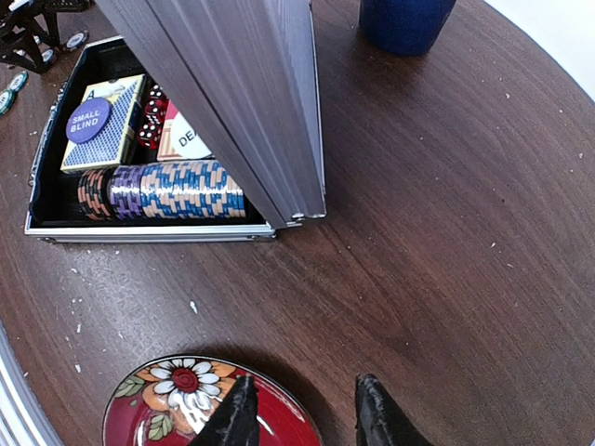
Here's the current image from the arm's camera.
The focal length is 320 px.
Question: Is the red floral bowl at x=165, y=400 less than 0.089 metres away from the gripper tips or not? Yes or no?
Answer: No

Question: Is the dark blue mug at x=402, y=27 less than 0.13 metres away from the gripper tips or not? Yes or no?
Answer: No

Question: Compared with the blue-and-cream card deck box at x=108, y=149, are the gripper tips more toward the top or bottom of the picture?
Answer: Bottom

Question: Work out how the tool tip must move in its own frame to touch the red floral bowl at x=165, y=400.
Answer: Left: 0.094 metres, then down: 0.096 metres, then forward: 0.050 metres

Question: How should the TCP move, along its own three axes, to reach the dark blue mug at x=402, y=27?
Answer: Right: 0.087 metres, then up: 0.151 metres, then forward: 0.224 metres

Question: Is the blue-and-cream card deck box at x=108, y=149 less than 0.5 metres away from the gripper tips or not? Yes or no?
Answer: Yes

